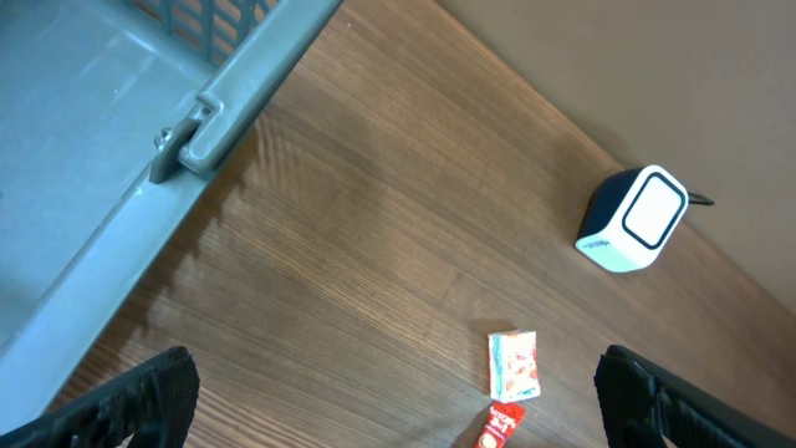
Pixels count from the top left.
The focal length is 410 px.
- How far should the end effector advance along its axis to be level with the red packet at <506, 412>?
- 24.1 centimetres
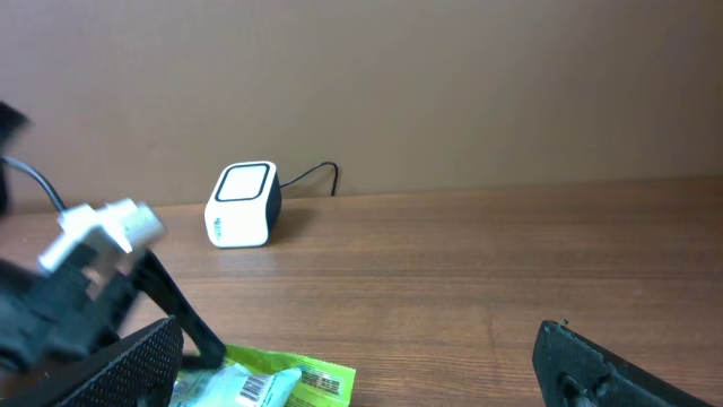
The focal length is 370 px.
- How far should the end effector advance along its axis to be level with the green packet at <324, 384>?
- 11.6 centimetres
